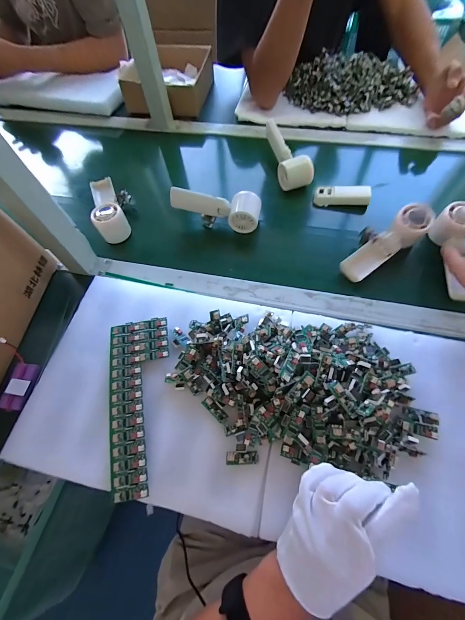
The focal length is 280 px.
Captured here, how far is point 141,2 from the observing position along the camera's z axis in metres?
0.513

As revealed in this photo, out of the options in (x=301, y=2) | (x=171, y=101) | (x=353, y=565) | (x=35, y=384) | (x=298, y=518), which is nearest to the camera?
(x=353, y=565)

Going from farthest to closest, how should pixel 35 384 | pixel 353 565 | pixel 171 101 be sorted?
pixel 171 101
pixel 35 384
pixel 353 565

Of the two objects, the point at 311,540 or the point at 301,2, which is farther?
the point at 301,2

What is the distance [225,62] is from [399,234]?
628 mm

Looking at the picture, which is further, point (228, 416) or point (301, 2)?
point (301, 2)

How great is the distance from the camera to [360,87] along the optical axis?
0.637 meters

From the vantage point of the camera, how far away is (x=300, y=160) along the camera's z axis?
1.785 ft

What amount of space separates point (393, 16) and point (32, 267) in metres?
1.026

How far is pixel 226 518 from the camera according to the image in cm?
30.8

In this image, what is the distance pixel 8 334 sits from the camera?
0.429 meters

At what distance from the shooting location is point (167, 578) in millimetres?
457

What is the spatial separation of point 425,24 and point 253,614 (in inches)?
44.33

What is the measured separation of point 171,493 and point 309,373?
0.213m

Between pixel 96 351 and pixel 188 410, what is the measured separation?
160mm

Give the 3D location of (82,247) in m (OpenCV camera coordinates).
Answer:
(-0.262, -0.109, 0.484)

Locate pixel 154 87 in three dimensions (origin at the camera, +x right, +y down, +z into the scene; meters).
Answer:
(-0.175, -0.497, 0.619)

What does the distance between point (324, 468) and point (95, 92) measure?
3.775 ft

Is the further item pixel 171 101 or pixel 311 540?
pixel 171 101

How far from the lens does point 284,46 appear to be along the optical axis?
0.597 m

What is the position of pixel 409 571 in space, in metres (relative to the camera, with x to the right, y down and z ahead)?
(0.177, 0.261, 0.276)

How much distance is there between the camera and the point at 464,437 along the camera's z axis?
0.328 metres

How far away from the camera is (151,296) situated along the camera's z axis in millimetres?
439
